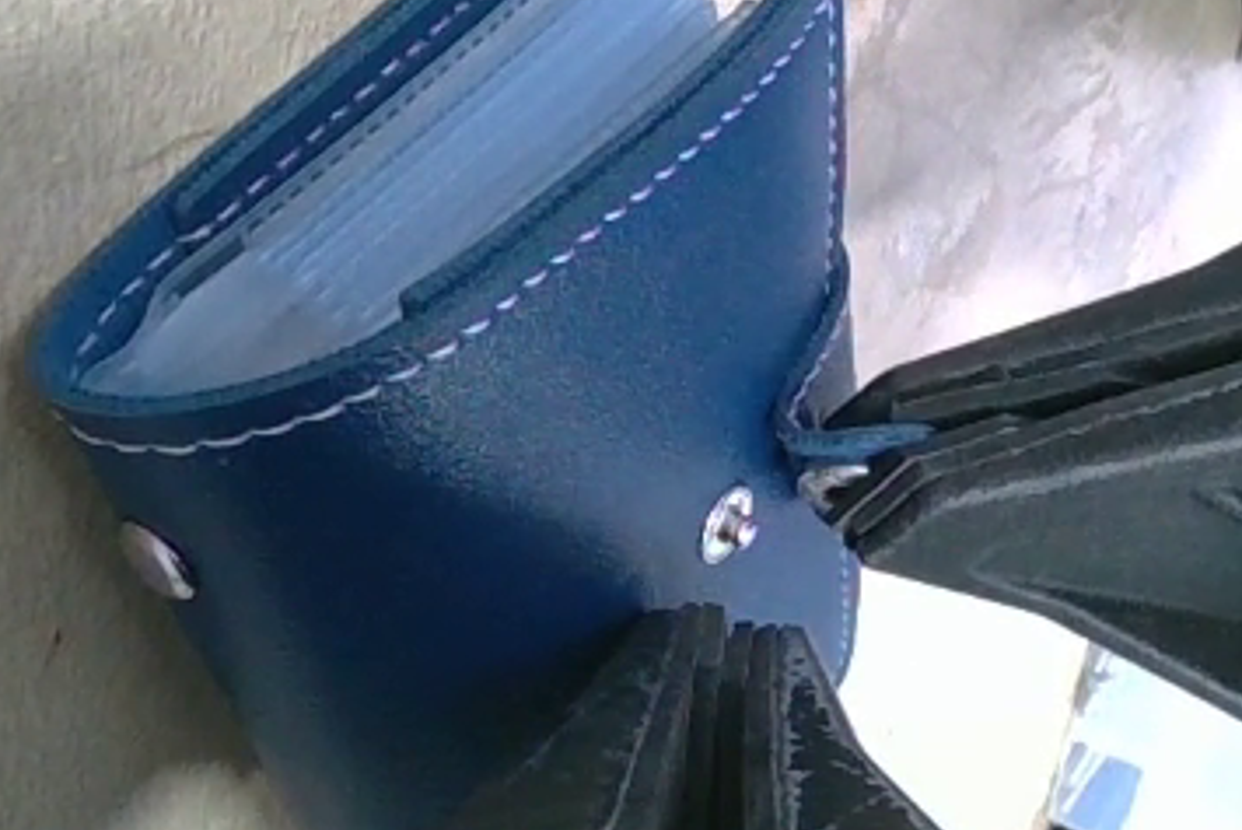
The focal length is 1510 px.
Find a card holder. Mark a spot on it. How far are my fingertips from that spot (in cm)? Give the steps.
Where the fingertips would meet: at (722, 646), depth ≈ 14.8 cm
Card holder: at (414, 506), depth ≈ 10.9 cm
Ahead = object depth − fingertip depth = 10.9 − 14.8 = -3.9 cm
Right of the fingertips ≈ -2.0 cm
Down from the fingertips ≈ -1.6 cm
Total distance = √(ahead² + right² + down²) = √((-3.9)² + (-2.0)² + (-1.6)²) = 4.7 cm
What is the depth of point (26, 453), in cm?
10.2
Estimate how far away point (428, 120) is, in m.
0.119
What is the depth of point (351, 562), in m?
0.109
